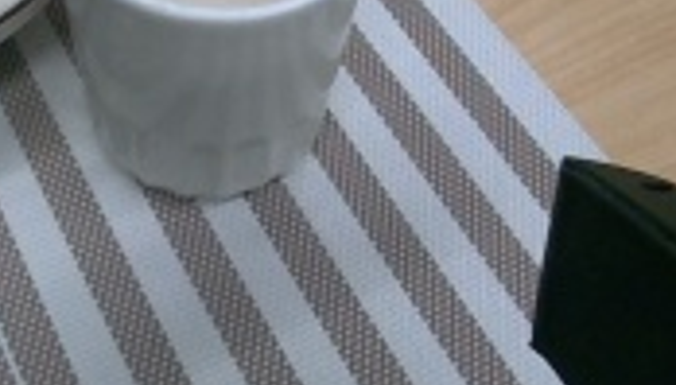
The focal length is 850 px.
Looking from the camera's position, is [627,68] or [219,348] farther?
[627,68]

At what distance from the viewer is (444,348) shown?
20.3 cm

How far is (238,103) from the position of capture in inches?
6.97

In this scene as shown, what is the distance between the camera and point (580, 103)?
0.820 feet

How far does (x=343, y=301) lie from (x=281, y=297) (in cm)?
1.5

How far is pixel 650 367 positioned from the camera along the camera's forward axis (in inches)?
3.63

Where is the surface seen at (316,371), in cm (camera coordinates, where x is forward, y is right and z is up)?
(19.5, -0.5, -4.1)

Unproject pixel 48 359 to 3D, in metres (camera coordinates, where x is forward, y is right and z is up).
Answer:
(0.184, -0.066, -0.038)

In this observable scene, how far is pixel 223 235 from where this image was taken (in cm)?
20.9

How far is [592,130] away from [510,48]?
0.109 ft

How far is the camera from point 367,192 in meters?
0.22

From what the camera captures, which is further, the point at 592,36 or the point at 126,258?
the point at 592,36

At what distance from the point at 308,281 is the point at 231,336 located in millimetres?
24

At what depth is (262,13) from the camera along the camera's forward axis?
0.517ft

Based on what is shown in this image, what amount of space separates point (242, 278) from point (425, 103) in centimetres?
7.5

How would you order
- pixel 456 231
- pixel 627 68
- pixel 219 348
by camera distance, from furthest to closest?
pixel 627 68, pixel 456 231, pixel 219 348

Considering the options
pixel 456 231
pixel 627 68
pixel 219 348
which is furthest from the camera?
pixel 627 68

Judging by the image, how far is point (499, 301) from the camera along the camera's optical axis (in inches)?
8.36

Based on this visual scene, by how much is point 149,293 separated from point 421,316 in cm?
6.5

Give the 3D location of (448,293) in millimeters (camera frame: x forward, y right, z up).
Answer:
(211, 26, -25)

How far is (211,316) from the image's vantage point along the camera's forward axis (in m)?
0.20

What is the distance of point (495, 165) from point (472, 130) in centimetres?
1.2

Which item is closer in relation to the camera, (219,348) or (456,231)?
(219,348)
